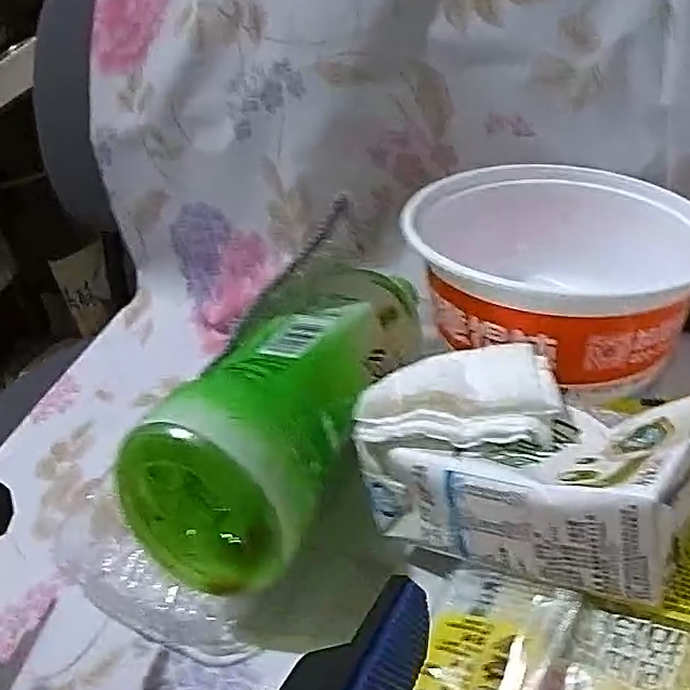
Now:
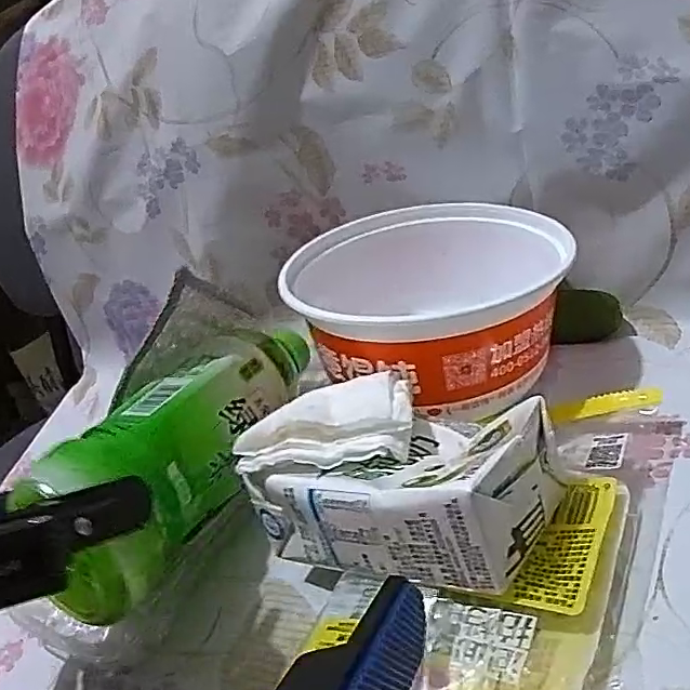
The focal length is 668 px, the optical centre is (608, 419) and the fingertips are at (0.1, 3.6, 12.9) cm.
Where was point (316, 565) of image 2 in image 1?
[431, 550]
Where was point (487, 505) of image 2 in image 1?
[662, 513]
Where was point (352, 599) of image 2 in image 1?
[471, 592]
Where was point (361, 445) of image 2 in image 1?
[503, 425]
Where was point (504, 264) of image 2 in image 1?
[651, 245]
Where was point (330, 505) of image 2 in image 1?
[474, 492]
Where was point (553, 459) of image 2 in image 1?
out of view
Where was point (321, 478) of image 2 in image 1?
[460, 459]
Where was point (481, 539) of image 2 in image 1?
[651, 548]
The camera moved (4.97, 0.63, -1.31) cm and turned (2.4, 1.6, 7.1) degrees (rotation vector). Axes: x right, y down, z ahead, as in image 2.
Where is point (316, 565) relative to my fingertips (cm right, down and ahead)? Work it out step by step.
Same point in image 1: (431, 550)
Lens distortion: too large to triangulate
Depth ≈ 23.1 cm
Right of the camera ≈ -11.0 cm
Down from the camera ≈ 5.5 cm
Offset = (right, down, depth) − fingertips = (-11.0, 5.5, 23.1) − (0.1, 3.6, 12.9) = (-11.1, 1.9, 10.2) cm
Between the fingers? no
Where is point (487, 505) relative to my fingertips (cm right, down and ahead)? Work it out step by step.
Same point in image 1: (662, 513)
Lens distortion: small
Corrected for the turn = (662, 513) rotated by (-2.4, -1.6, -7.1) degrees = (657, 535)
Shift in x = 657 − 487 = 170 px
Pixels from centre = 657 − 608 = 49 px
Depth = (focal length × move right − pixels from centre × move ahead) / shift = (668 × 4.97 − 49 × (-1.31)) / 170 = (3319.96 − (-64.19)) / 170 = 3384.15 / 170 = 19.9 cm
Right of the camera = (x − centre x) × depth / focal length = (487 − 608) × 19.9 / 668 = -3.6 cm
Down from the camera = (y − centre y) × depth / focal length = (505 − 419) × 19.9 / 668 = 2.6 cm
Offset = (right, down, depth) − fingertips = (-3.6, 2.6, 19.9) − (0.1, 3.6, 12.9) = (-3.7, -1.0, 7.0) cm
Between the fingers? no
